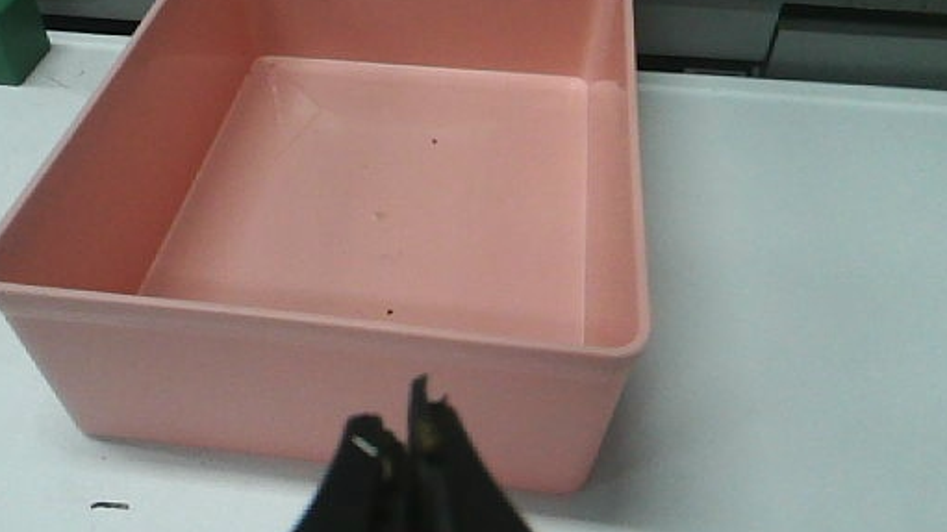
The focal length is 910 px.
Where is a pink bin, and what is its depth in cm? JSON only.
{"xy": [345, 178], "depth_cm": 51.3}
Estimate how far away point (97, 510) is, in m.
0.37
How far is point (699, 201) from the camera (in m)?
0.50
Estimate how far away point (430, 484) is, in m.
0.09
